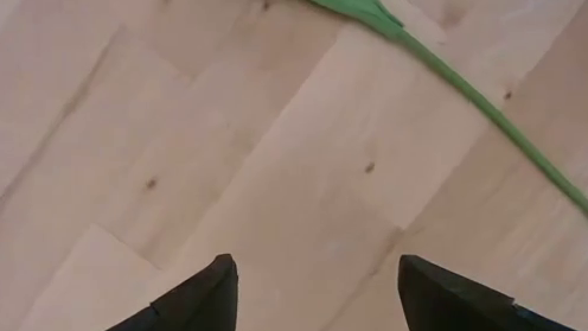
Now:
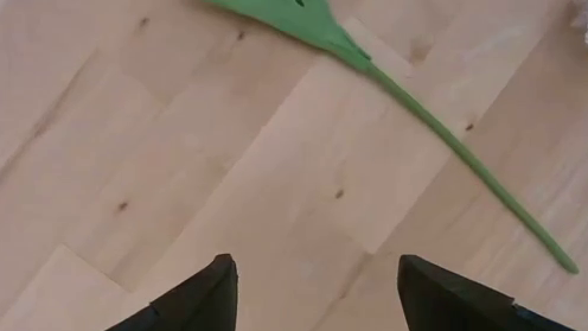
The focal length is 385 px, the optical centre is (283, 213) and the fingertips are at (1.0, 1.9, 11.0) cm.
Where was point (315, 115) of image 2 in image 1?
[344, 87]
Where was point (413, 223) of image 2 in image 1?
[447, 196]
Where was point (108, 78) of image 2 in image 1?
[134, 55]
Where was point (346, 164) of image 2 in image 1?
[376, 135]
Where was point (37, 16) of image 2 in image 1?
out of view
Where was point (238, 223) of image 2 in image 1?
[264, 201]
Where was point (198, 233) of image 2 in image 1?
[225, 211]
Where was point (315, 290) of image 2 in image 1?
[343, 268]
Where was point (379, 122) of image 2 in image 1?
[410, 91]
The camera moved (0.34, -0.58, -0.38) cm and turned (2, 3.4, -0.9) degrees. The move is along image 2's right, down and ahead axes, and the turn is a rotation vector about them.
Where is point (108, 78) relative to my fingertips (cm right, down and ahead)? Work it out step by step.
Same point in image 1: (134, 55)
Lens distortion: small
Without the rotation = (134, 55) rotated by (-2, -3.4, 0.9) degrees = (112, 64)
Parallax in y = 64 - 78 = -14 px
Pixels from centre = 64 - 213 = -149 px
Depth = (focal length × move down - pixels from centre × move ahead) / parallax = (385 × (-0.58) - (-149) × (-0.38)) / (-14) = (-223.3 - 56.62) / (-14) = -279.92 / (-14) = 20.0 cm
Right of the camera = (x - centre x) × depth / focal length = (108 - 283) × 20.0 / 385 = -9.1 cm
Down from the camera = (y - centre y) × depth / focal length = (78 - 213) × 20.0 / 385 = -7.0 cm
From the fingertips = (right, down, depth) - fingertips = (-9.1, -7.0, 20.0) - (1.0, 1.9, 11.0) = (-10.1, -8.9, 9.0) cm
Between the fingers? no
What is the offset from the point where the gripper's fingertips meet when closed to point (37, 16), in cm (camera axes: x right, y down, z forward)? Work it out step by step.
Same point in image 1: out of view, so can't triangulate
Depth ≈ 19.5 cm
Right of the camera ≈ -12.6 cm
Down from the camera ≈ -10.1 cm
From the fingertips = (right, down, depth) - fingertips = (-12.6, -10.1, 19.5) - (1.0, 1.9, 11.0) = (-13.6, -12.0, 8.5) cm
Between the fingers? no
